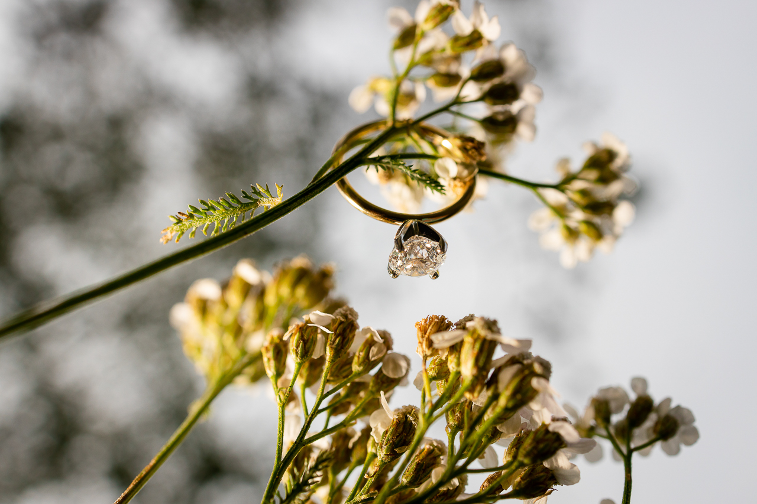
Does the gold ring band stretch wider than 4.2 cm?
No.

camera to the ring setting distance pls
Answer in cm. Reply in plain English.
In this image, the depth of the ring setting is roughly 6.8 cm.

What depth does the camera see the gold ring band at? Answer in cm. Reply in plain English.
The camera sees the gold ring band at a depth of 7.5 cm.

